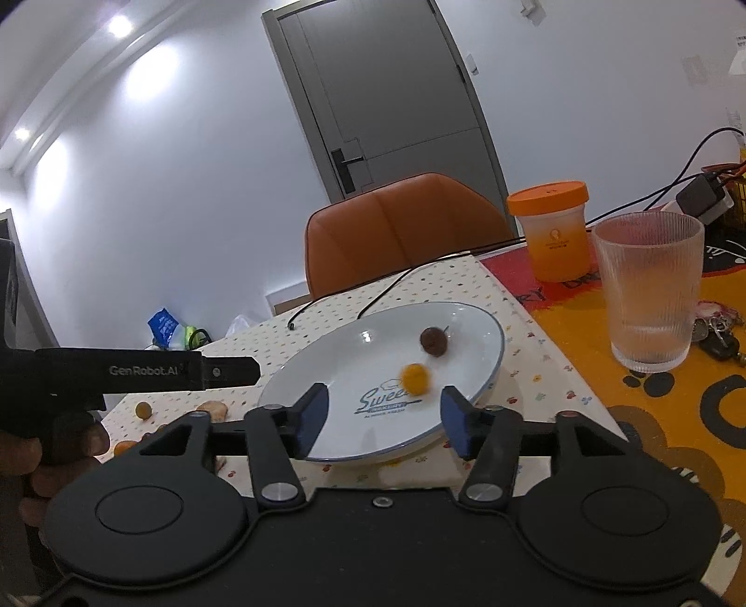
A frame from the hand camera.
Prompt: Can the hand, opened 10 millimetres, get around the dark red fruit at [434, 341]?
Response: no

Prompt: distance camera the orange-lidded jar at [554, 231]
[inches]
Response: 14.0 inches

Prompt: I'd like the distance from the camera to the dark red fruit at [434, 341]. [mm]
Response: 303 millimetres

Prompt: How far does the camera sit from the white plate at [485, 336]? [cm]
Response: 27.0 centimetres

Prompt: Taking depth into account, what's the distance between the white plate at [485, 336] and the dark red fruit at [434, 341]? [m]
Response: 0.050 metres

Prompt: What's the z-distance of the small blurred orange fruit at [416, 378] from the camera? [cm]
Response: 26.9 centimetres

